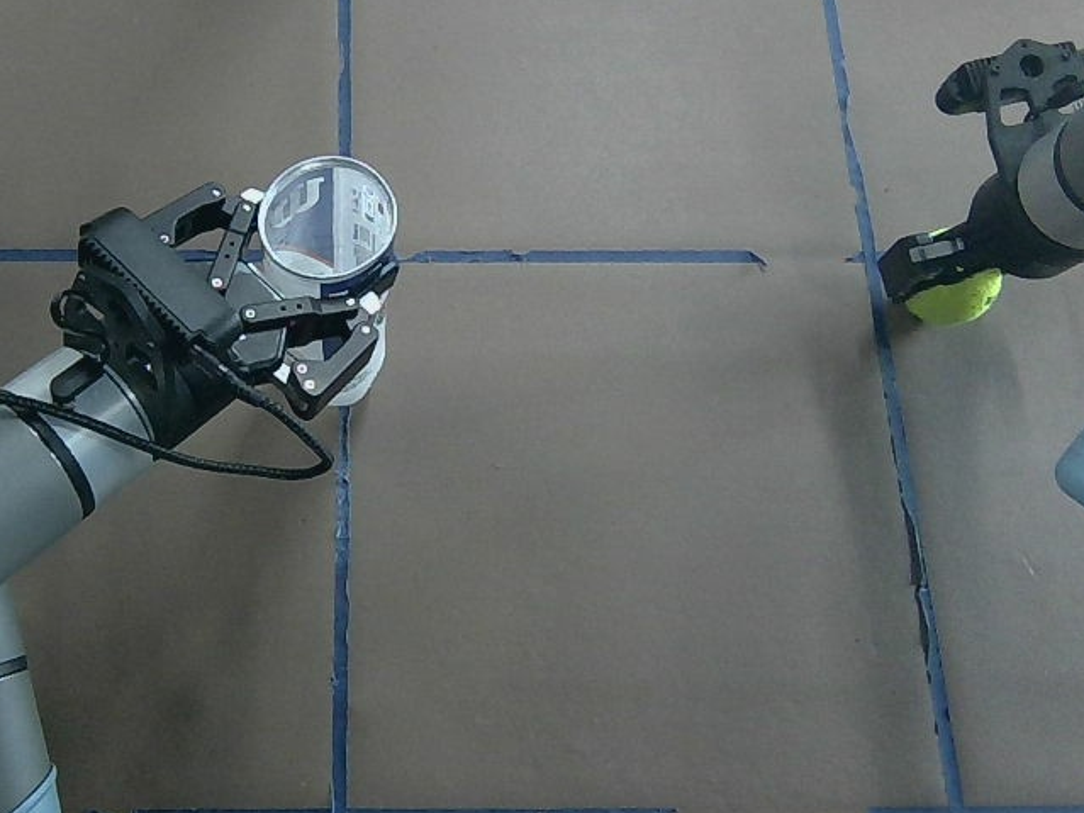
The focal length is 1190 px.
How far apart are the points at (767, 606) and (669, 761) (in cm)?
12.5
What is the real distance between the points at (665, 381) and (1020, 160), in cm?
26.9
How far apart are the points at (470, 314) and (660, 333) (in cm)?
14.1
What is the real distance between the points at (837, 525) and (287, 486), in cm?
38.3
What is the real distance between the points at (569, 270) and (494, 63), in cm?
19.2
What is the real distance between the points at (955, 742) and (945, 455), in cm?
20.0
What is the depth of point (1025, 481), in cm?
83.7
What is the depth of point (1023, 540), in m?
0.82
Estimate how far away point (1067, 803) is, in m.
0.76
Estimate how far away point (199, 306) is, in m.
0.53
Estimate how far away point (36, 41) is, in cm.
96.7
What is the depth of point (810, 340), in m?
0.88
